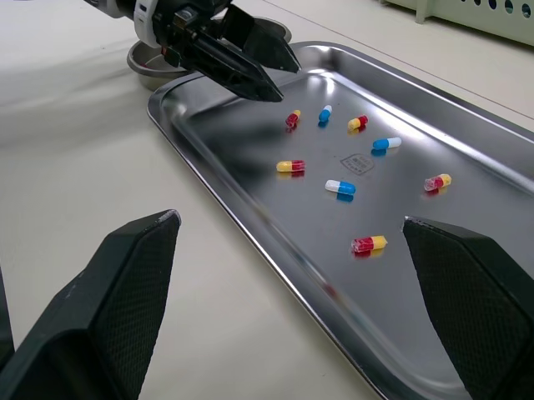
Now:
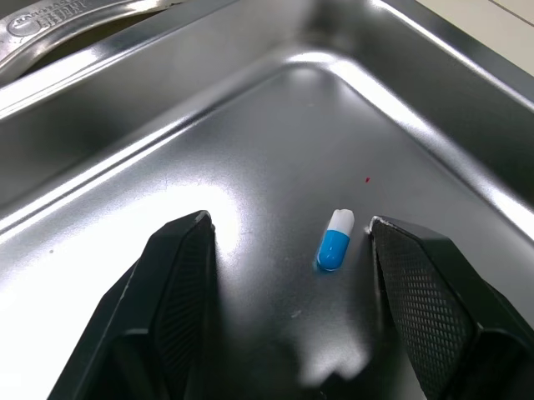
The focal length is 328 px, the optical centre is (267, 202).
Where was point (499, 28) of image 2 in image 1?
[406, 62]
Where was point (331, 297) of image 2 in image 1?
[328, 122]
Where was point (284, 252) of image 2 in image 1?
[311, 113]
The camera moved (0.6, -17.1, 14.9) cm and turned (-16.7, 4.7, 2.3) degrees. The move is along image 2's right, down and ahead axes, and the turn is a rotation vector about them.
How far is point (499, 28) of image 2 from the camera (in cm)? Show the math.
Match in image 1: (406, 62)
Lens distortion: small
Without the rotation = (406, 62) rotated by (16.7, -4.7, -2.3) degrees = (390, -70)
Disparity in x = 390 - 499 = -109 px
Pixels from centre = 390 - 267 = 123 px
Depth = (focal length * move right - pixels from centre * move ahead) / disparity = (328 * 0.6 - 123 * 14.9) / (-109) = (196.8 - 1832.7) / (-109) = -1635.9 / (-109) = 15.0 cm
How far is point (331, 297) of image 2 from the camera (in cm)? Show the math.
Match in image 1: (328, 122)
Lens distortion: small
Without the rotation = (328, 122) rotated by (16.7, -4.7, -2.3) degrees = (301, 9)
Disparity in y = 9 - 297 = -288 px
Pixels from centre = 9 - 202 = -193 px
Depth = (focal length * move down - pixels from centre * move ahead) / disparity = (328 * (-17.1) - (-193) * 14.9) / (-288) = (-5608.8 - (-2875.7)) / (-288) = -2733.1 / (-288) = 9.5 cm
